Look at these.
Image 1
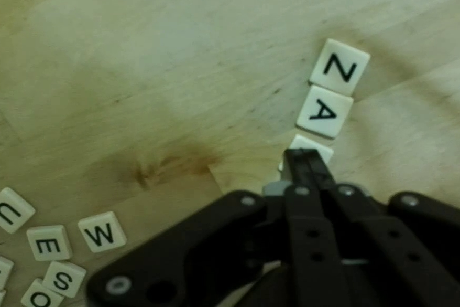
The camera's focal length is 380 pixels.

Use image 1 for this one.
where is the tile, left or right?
Right.

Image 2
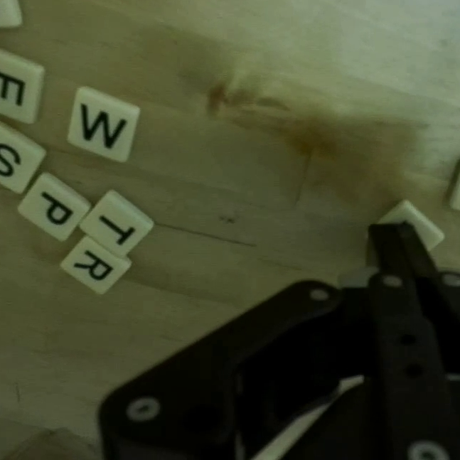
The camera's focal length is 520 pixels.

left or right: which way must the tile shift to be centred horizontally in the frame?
Right.

